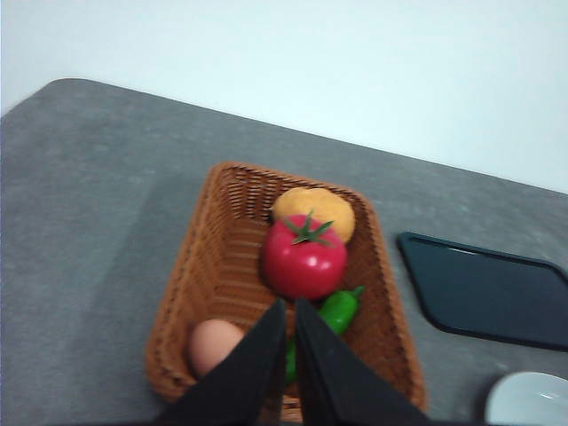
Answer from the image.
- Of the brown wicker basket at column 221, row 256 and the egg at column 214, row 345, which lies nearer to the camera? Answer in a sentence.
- It looks like the egg is nearer.
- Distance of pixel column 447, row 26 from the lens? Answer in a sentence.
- It's about 0.673 m away.
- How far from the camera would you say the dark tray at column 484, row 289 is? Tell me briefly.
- Approximately 0.513 m.
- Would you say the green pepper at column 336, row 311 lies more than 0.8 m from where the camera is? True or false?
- False.
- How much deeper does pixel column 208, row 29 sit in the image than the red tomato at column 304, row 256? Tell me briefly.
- by 0.302 m
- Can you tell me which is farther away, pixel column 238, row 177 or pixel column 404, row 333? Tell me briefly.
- Pixel column 238, row 177, by depth.
